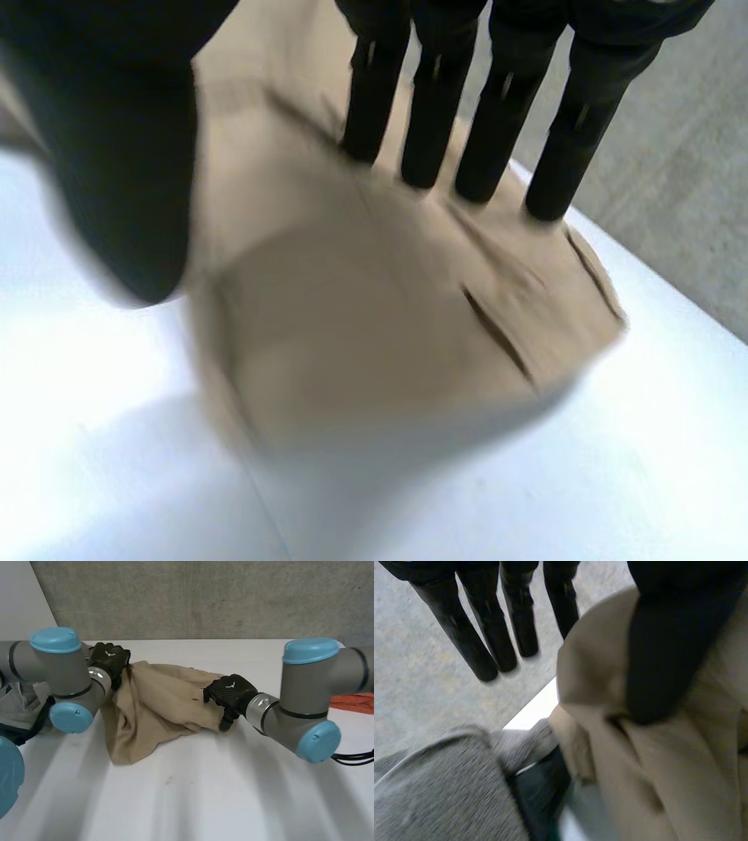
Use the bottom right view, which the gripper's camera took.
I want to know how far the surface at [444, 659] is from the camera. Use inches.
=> 19.1 inches
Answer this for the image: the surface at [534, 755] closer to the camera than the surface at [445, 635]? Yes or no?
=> yes
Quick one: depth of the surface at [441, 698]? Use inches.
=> 19.7 inches
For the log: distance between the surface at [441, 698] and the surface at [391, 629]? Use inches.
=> 6.1 inches
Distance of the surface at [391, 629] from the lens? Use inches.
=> 17.5 inches
